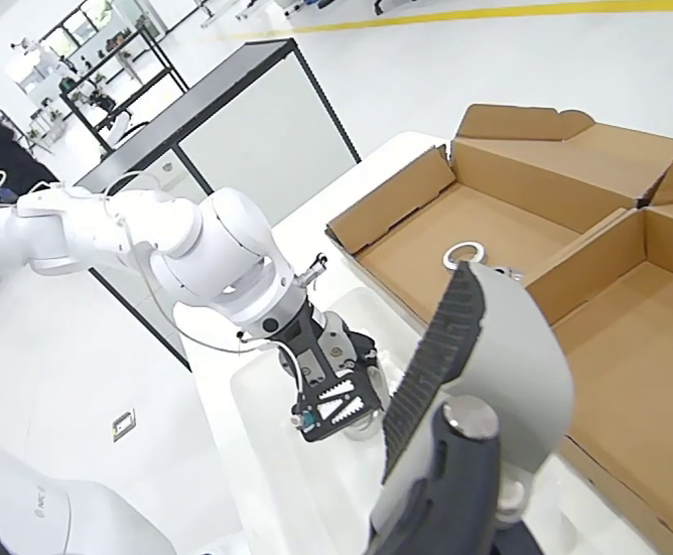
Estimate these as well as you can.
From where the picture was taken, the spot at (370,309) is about 695 millimeters away.
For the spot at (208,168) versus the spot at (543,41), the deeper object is the spot at (543,41).
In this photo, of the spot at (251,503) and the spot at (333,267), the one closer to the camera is the spot at (251,503).
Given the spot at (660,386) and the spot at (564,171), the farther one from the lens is the spot at (564,171).
